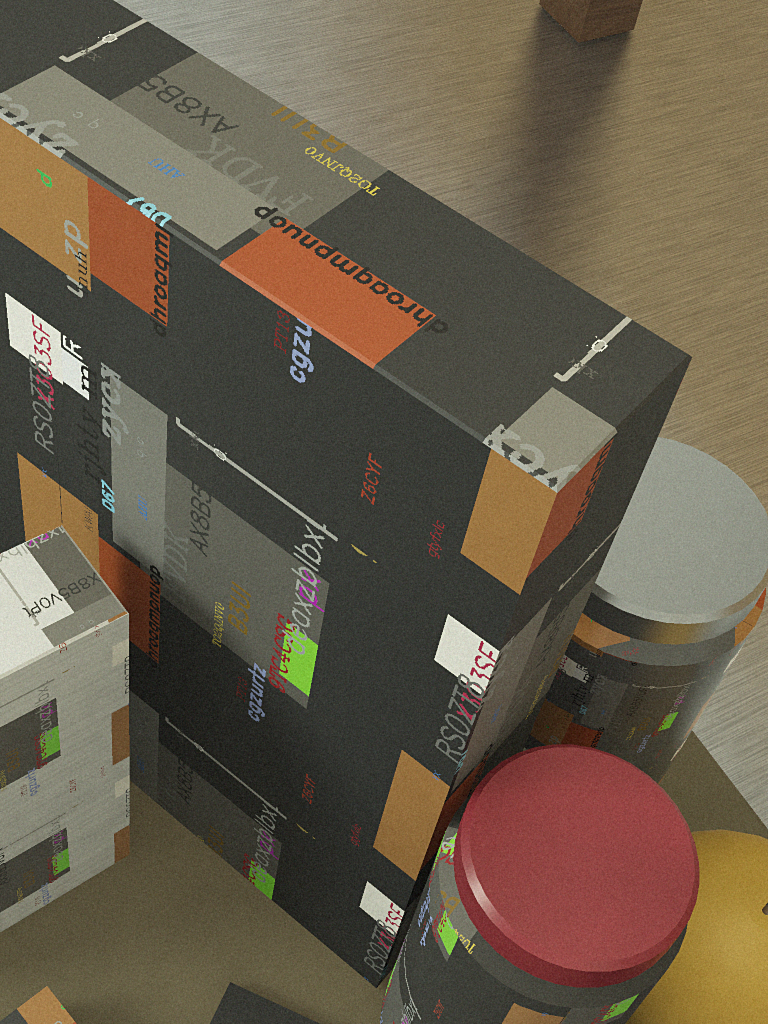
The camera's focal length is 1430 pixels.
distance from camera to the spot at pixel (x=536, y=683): 39.5 cm
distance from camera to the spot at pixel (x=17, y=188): 34.4 cm
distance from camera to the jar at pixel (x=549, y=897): 36.7 cm
